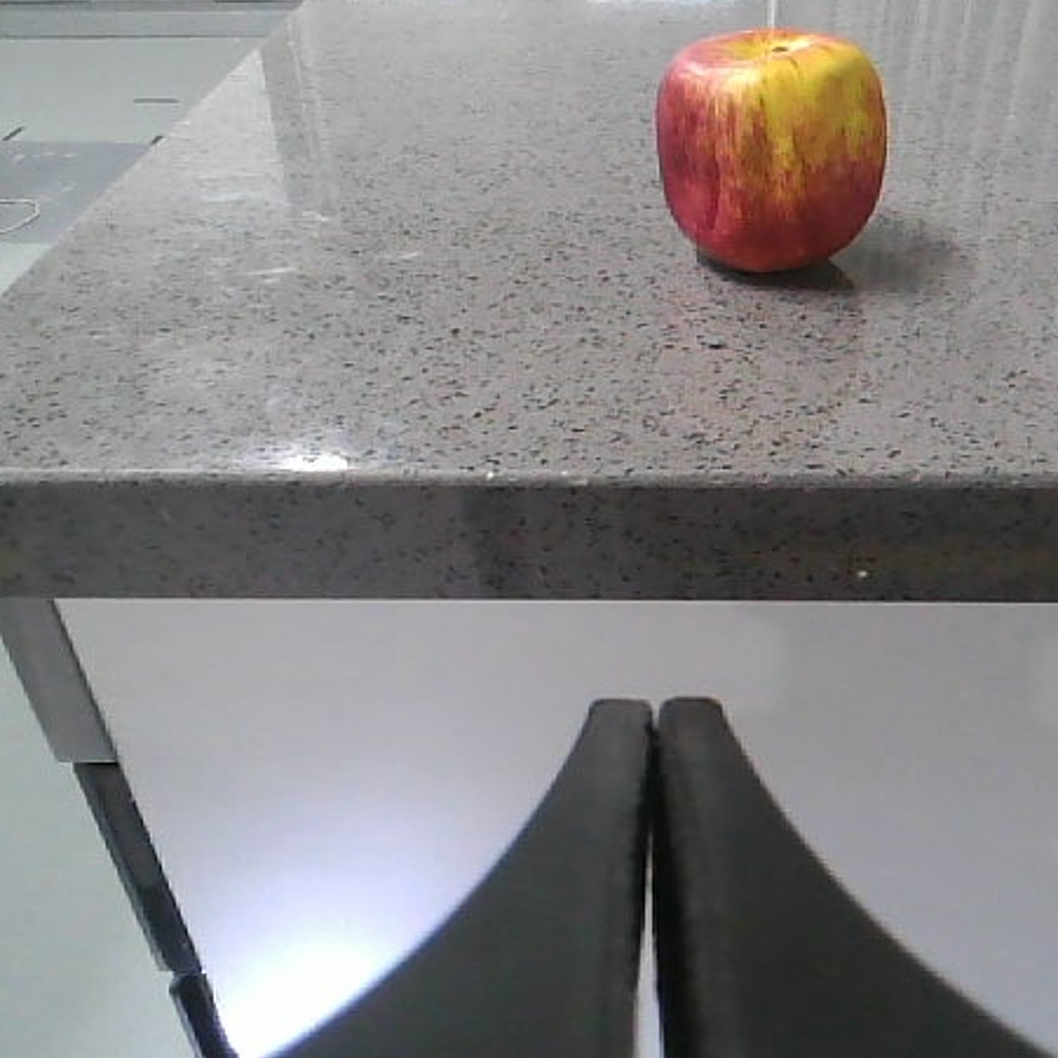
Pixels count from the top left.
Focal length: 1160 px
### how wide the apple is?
I'd estimate 0.070 meters.

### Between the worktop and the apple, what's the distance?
approx 0.126 meters

